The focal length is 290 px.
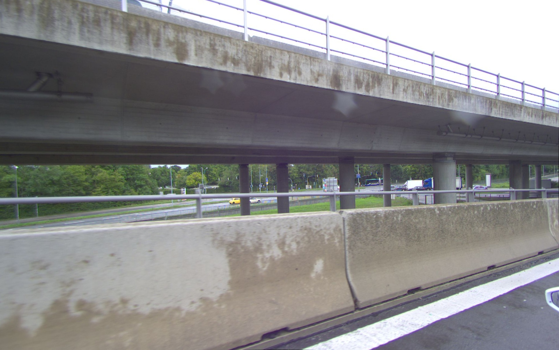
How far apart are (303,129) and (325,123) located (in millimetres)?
1059

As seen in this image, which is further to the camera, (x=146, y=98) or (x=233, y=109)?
(x=233, y=109)

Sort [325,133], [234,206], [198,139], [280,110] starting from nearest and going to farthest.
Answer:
[198,139] → [280,110] → [325,133] → [234,206]

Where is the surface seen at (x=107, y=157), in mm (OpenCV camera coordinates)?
(-12624, -1362, 20808)

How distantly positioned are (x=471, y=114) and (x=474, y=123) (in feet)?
12.3

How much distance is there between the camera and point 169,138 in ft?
28.5

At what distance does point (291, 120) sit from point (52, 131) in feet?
23.1

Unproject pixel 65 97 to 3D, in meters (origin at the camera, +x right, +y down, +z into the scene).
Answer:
(-4.58, -1.62, 6.07)

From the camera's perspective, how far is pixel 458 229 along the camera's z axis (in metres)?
4.53

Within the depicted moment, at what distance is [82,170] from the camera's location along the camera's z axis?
73234 mm

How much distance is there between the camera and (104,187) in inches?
3002

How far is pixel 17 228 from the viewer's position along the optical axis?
41390 mm

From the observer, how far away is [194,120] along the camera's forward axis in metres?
8.88

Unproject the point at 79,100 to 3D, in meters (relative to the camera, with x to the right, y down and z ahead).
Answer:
(-4.42, -1.61, 6.27)

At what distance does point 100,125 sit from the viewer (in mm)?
7649

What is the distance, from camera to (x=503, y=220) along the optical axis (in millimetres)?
5268

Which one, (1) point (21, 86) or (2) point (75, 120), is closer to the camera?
(1) point (21, 86)

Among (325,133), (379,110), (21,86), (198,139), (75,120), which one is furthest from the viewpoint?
(325,133)

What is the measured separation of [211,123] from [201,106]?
622 mm

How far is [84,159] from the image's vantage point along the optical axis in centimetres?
2017

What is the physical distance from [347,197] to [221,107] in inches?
610

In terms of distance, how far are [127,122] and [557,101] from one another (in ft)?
68.1
